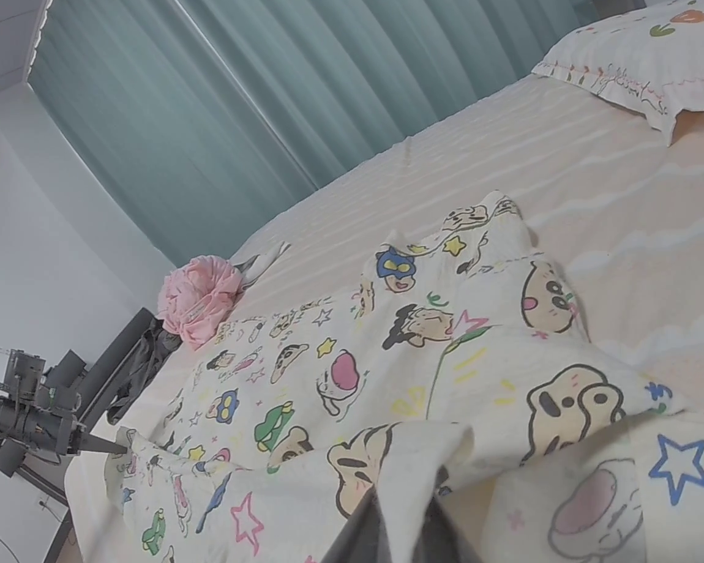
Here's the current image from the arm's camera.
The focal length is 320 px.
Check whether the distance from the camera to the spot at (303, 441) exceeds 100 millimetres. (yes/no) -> yes
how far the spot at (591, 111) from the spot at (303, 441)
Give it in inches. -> 21 inches
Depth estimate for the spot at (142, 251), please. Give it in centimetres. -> 244 centimetres
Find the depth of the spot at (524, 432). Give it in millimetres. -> 101 millimetres
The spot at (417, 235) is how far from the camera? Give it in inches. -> 14 inches
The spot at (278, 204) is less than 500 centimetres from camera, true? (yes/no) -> yes
